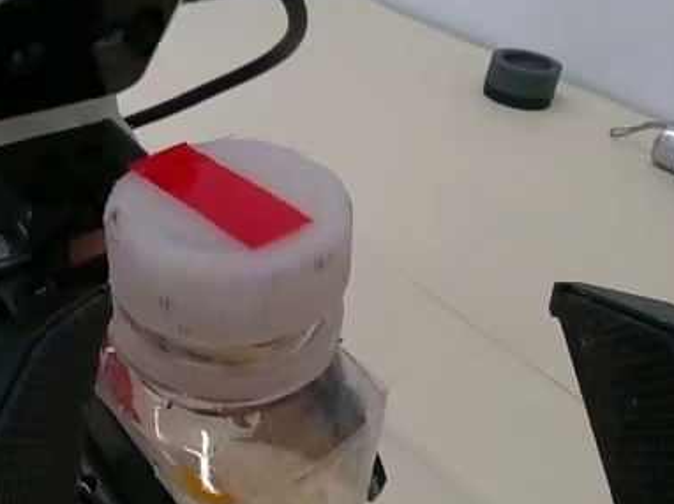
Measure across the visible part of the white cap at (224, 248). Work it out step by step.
True size ≈ 4.1 cm
Opposite edges: (105, 221), (348, 276)
Apparent size = sqrt((348 - 105)^2 + (276 - 221)^2) = 249 px
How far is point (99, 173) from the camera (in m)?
0.17
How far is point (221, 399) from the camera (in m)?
0.12
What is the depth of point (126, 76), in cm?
16.4
